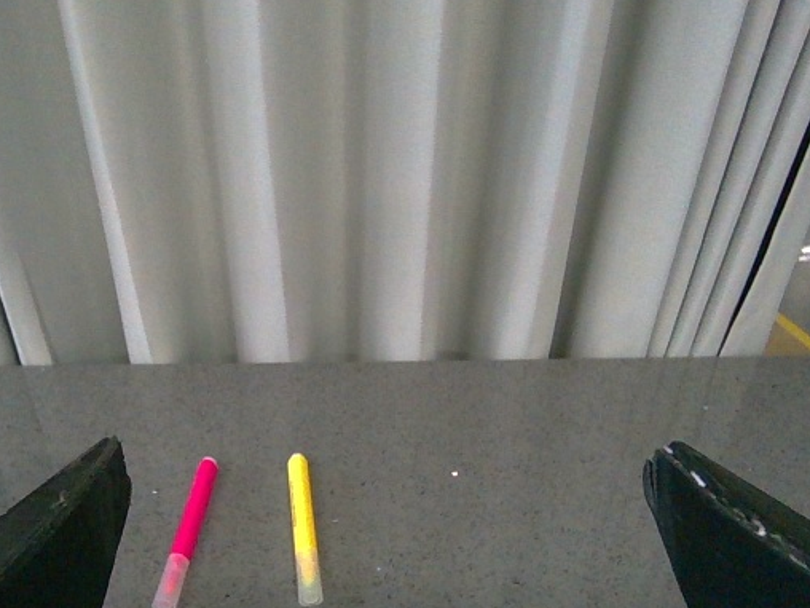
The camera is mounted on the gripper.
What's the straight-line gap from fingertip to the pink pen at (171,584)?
14.4 inches.
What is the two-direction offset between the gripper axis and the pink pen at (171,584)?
Left 4.3 inches; down 11.4 inches.
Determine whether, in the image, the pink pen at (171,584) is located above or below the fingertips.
Below.
